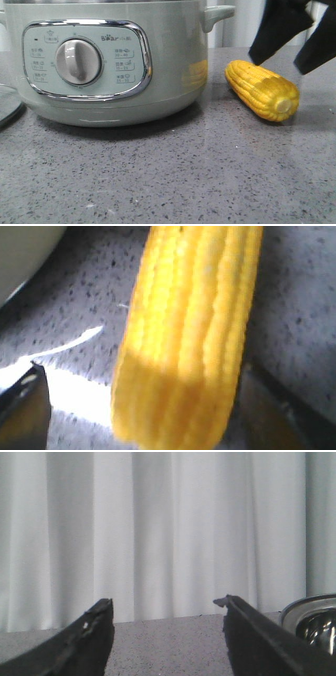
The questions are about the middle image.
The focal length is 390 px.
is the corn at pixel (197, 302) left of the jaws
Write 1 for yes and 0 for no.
0
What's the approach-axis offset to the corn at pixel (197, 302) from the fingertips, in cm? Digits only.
3.4
